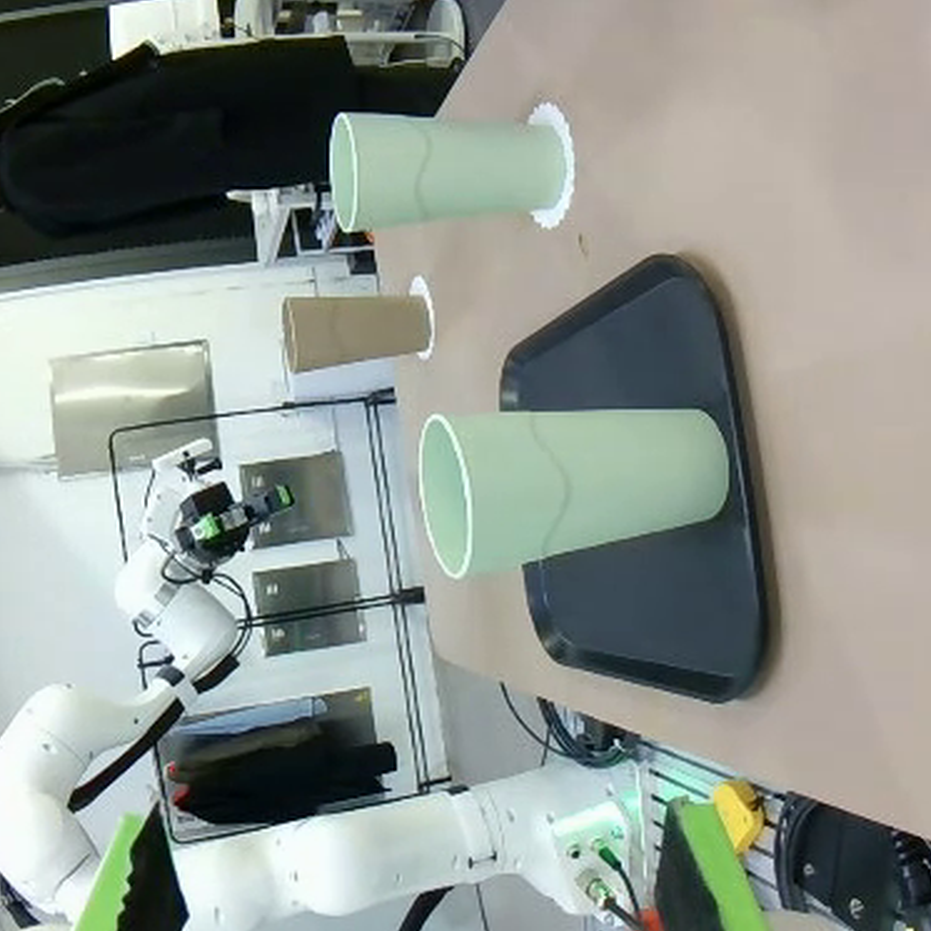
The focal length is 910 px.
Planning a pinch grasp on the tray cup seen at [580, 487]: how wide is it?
Approx. 7.2cm

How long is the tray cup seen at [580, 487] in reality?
Approx. 17.4cm

